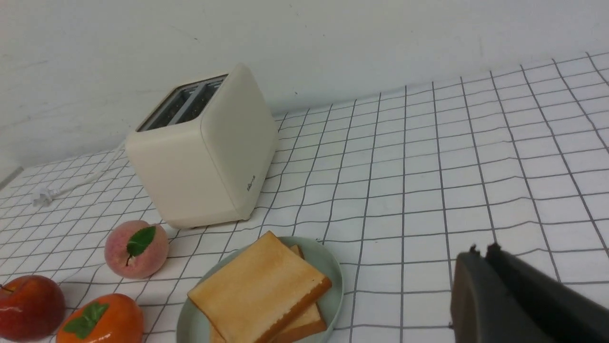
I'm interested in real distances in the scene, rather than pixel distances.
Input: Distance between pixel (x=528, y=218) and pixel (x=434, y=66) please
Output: 38.3 cm
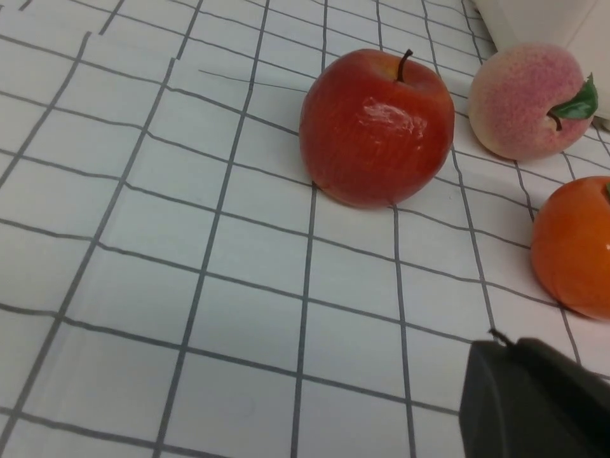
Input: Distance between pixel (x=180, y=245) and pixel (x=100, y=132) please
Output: 8.2 cm
